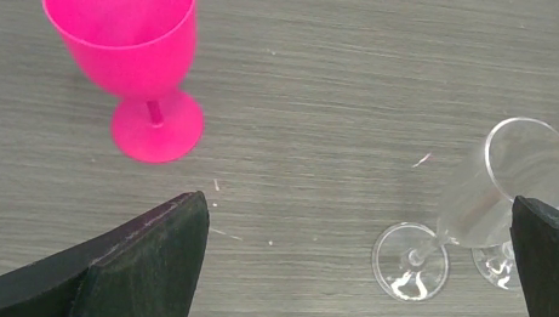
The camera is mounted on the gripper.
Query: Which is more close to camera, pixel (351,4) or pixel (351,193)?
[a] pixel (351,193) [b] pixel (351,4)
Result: a
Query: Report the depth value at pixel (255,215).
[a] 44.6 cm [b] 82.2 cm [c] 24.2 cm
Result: a
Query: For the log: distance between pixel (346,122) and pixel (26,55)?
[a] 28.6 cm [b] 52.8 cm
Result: a
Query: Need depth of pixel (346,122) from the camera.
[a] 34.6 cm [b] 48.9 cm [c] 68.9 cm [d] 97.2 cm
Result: b
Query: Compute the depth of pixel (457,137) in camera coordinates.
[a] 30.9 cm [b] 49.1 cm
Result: b
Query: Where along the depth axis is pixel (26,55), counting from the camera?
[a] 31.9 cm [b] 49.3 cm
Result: b
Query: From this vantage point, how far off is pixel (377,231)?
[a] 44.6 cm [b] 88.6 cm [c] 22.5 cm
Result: a
